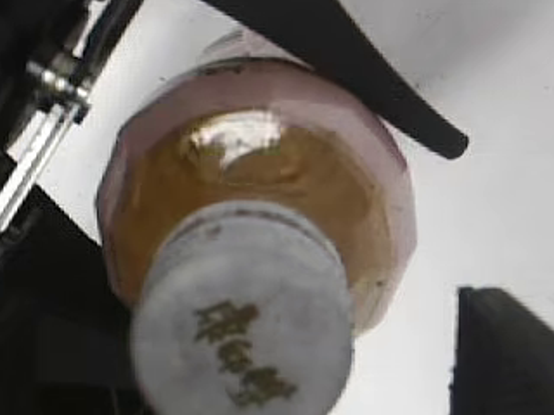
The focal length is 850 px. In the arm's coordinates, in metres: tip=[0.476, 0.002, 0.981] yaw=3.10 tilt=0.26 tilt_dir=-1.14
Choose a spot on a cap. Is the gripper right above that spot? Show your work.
Cap: pixel (241, 324)
Spot straight below the gripper: (249, 356)
Gap right in the image ≈ 0.000 m
Gap up in the image ≈ 0.008 m
Image right, in the arm's axes = (cos(yaw), sin(yaw)) = (cos(3.10), sin(3.10)) = (-0.999, 0.042)
Image up, in the arm's axes = (-sin(yaw), cos(yaw)) = (-0.042, -0.999)
Move = gap right × image right + gap up × image up = 0.000 × (-0.999, 0.042) + 0.008 × (-0.042, -0.999) = (0.000, -0.008) m
Goal = tip + move = (0.476, 0.002) + (0.000, -0.008) = (0.476, -0.006) m
Length of the move = √(0.000² + (-0.008)²) = 0.008 m
Lined up (within 0.02 m)? 0.008 < 0.02, so yes
